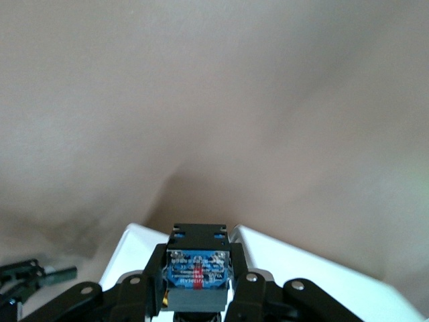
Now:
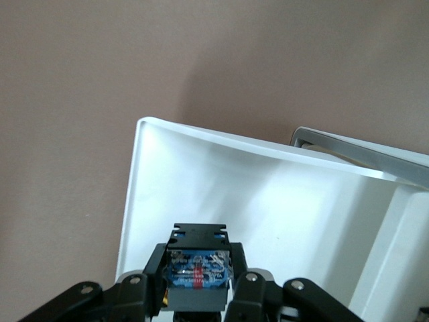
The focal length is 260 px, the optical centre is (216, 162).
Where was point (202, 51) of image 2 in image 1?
[182, 165]
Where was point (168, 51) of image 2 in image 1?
[159, 160]
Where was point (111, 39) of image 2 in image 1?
[120, 144]
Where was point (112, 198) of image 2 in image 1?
[92, 243]
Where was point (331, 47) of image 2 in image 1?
[273, 180]
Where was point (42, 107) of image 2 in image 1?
[57, 176]
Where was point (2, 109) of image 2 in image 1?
[27, 171]
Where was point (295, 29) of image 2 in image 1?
[251, 164]
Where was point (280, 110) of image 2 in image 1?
[228, 211]
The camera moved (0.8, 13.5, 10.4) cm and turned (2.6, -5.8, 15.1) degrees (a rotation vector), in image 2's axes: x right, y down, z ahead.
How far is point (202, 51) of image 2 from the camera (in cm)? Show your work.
Same point in image 1: (182, 165)
Lens distortion: small
With the camera's turn undone = (182, 165) rotated by (-2.6, 5.8, -15.1) degrees = (212, 182)
Parallax in y = 182 - 51 = 131 px
Pixels from centre = 182 - 162 = 20 px
Depth = (focal length · move down - pixels from centre · move ahead) / parallax = (260 · 13.5 - 20 · 10.4) / 131 = (3510 - 208) / 131 = 3302 / 131 = 25.2 cm
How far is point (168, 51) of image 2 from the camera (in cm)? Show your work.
Same point in image 1: (159, 160)
Lens distortion: small
With the camera's turn undone = (159, 160) rotated by (-2.6, 5.8, -15.1) degrees = (189, 183)
Parallax in y = 183 - 51 = 132 px
Pixels from centre = 183 - 162 = 21 px
Depth = (focal length · move down - pixels from centre · move ahead) / parallax = (260 · 13.5 - 21 · 10.4) / 132 = (3510 - 218.4) / 132 = 3291.6 / 132 = 24.9 cm
